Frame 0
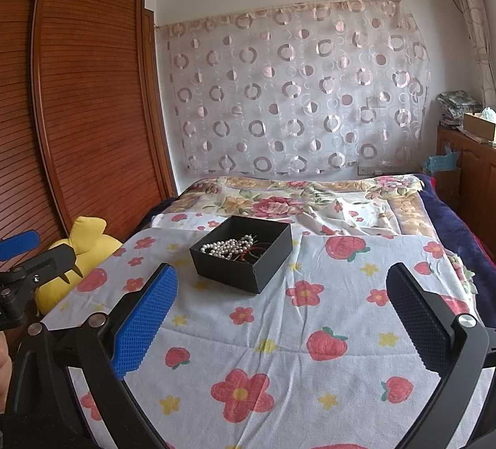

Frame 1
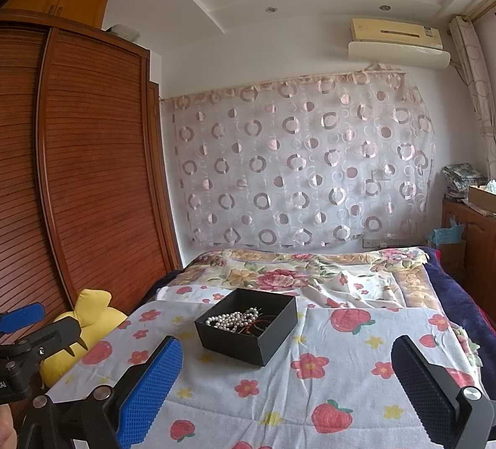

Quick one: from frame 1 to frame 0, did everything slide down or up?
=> Up.
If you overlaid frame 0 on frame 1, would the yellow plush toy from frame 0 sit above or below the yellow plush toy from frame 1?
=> Above.
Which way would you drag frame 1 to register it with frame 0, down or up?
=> Up.
